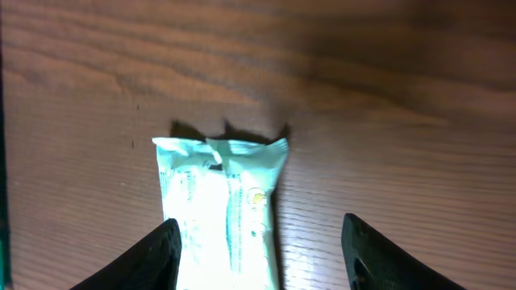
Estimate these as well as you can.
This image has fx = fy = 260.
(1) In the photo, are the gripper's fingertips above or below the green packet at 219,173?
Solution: Below.
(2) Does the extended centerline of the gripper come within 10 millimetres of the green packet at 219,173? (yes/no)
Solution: No.
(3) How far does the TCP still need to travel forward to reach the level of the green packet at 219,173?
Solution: 6.0 centimetres.
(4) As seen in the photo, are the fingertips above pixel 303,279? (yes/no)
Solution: Yes.
